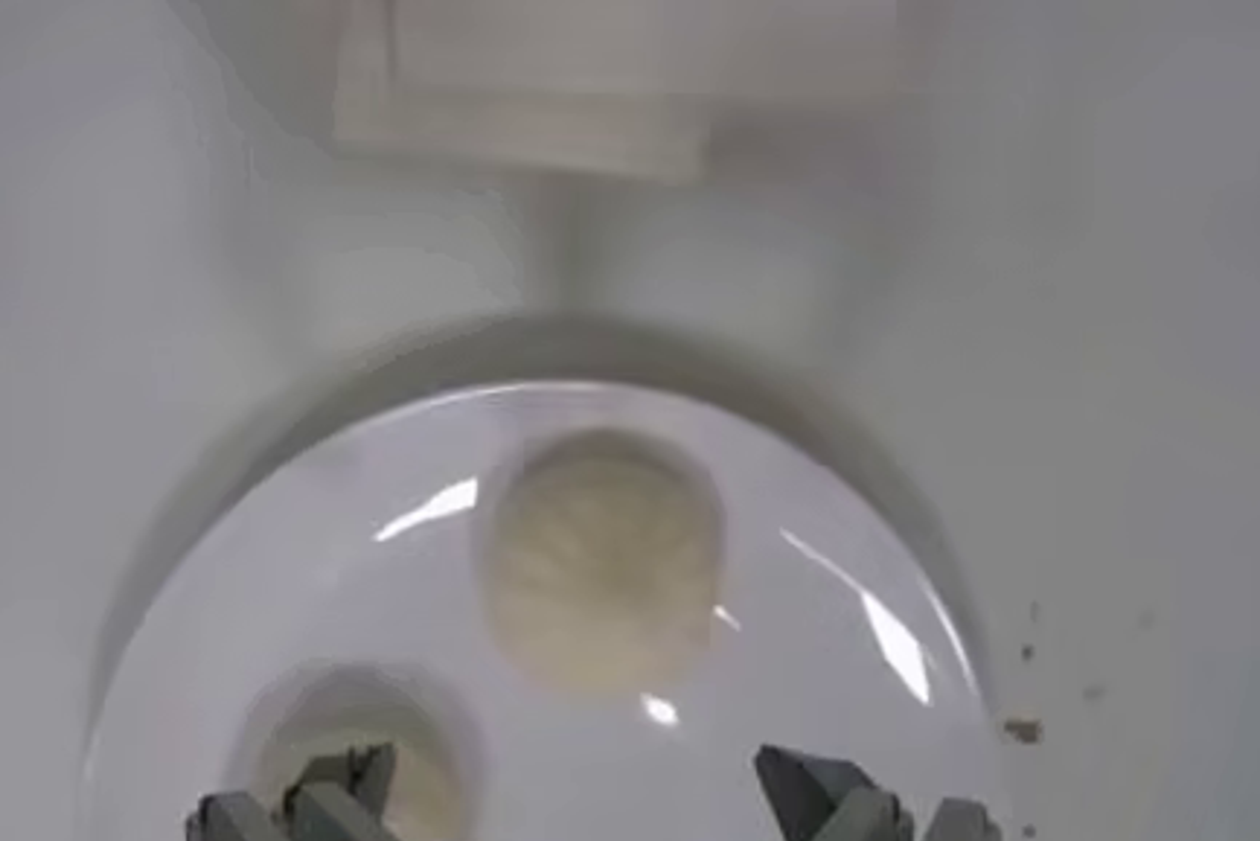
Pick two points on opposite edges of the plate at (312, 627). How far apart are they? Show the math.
Actual span ≈ 28.3 cm
Opposite edges: (84, 803), (909, 555)
Span in the image = √((909 - 84)² + (803 - 555)²) = 861 px
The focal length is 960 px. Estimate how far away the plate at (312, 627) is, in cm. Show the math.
Depth = focal length × actual span / span in the image = 960 × 28.3 / 861 = 31.6 cm
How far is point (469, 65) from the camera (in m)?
0.324
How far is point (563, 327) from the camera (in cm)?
33.2
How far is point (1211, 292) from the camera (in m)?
0.352
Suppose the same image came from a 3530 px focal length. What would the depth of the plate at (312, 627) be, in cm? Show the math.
Depth = focal length × actual span / span in the image = 3530 × 28.3 / 861 = 116.0 cm
